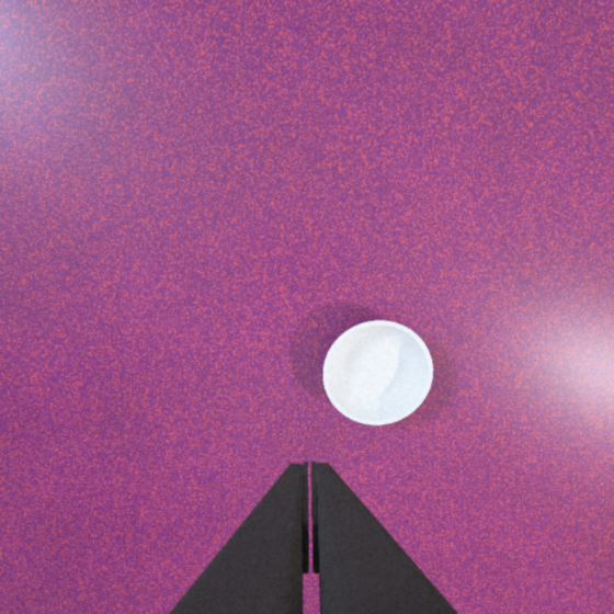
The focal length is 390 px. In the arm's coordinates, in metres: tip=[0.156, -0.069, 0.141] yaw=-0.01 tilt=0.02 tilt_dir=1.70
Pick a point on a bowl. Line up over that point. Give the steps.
Bowl: pixel (377, 372)
Going straight down, the gripper lands at: (307, 337)
Offset right in the image ≈ 0.051 m
Offset up in the image ≈ -0.026 m
Image right, in the arm's axes = (cos(yaw), sin(yaw)) = (cos(-0.01), sin(-0.01)) = (1.000, -0.010)
Image up, in the arm's axes = (-sin(yaw), cos(yaw)) = (0.010, 1.000)
Move = offset right × image right + offset up × image up = 0.051 × (1.000, -0.010) + (-0.026) × (0.010, 1.000) = (0.051, -0.027) m
New position = tip + move = (0.156, -0.069) + (0.051, -0.027) = (0.207, -0.096) m
Length of the move = √(0.051² + (-0.027)²) = 0.058 m
Lined up already (within 0.02 m)? 0.058 ≥ 0.02, so no
